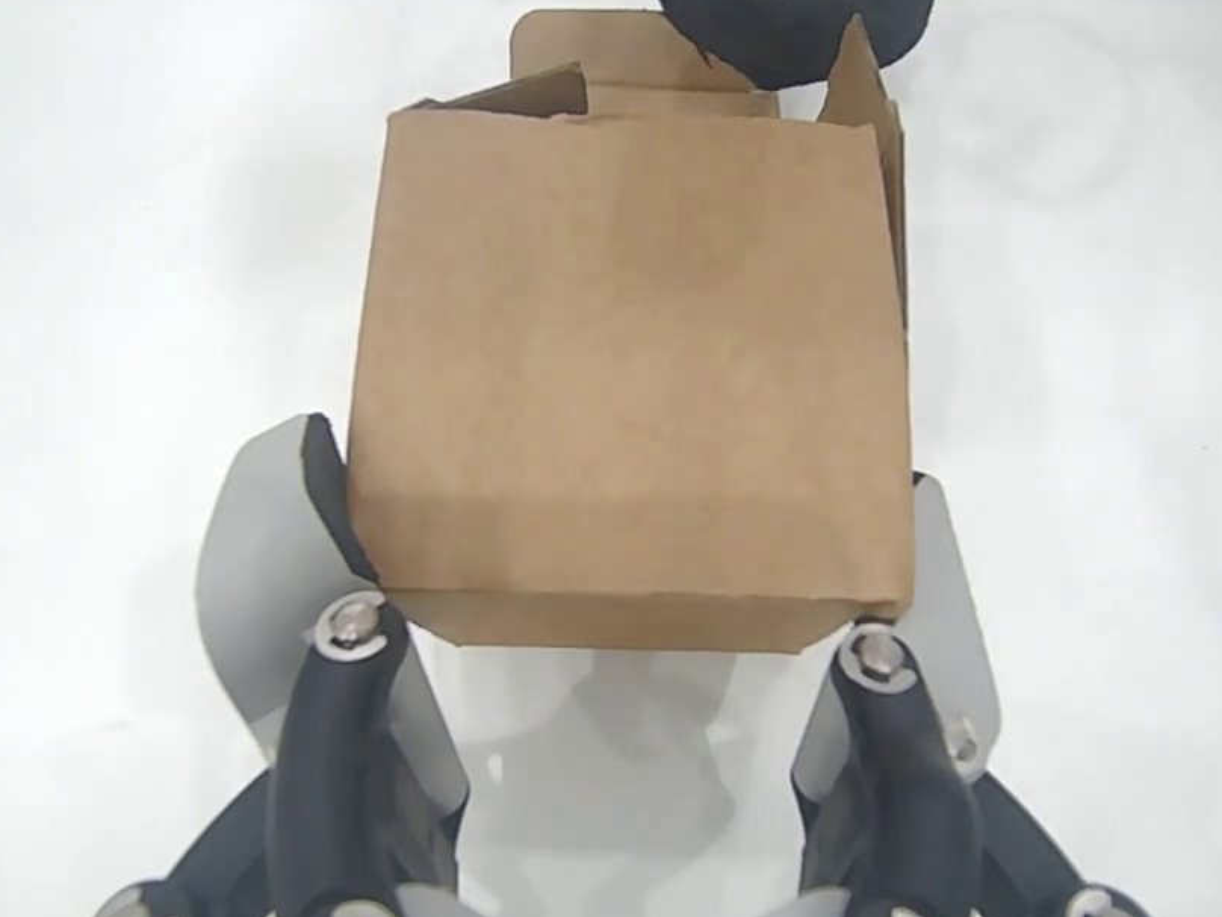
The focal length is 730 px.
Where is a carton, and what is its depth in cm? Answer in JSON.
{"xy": [628, 333], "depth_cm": 10.5}
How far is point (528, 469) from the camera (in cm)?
9.7
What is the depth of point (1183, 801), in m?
0.16
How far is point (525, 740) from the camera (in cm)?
16.6
